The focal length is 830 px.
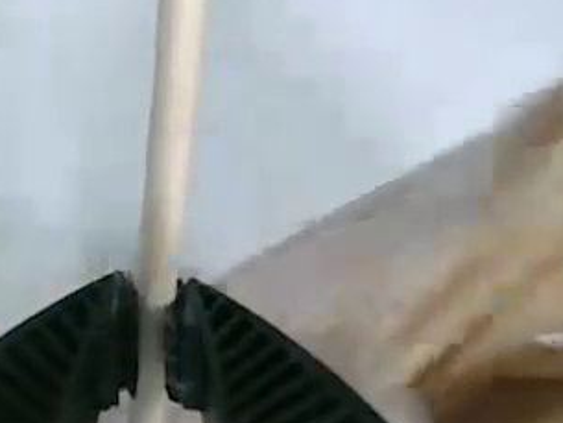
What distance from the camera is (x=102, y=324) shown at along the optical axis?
11.9cm

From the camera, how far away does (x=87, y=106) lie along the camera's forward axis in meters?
0.287

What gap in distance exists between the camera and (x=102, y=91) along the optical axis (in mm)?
292

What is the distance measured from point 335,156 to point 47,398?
242mm

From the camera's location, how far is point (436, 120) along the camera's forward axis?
365 millimetres

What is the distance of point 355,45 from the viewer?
1.163 ft

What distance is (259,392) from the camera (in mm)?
106

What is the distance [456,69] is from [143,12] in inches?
5.84

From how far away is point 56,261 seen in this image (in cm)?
26.9

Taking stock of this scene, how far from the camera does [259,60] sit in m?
0.329

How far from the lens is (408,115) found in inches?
14.10

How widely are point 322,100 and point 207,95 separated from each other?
5.1cm

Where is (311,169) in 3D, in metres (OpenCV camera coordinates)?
(0.011, -0.017, 0.327)

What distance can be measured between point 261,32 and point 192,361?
23.2cm

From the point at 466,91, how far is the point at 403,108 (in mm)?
37

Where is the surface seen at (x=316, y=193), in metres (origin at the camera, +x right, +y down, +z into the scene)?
(0.013, -0.007, 0.325)

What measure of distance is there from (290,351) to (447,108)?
27.2 centimetres

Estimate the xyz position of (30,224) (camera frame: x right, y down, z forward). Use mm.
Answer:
(-82, 4, 267)
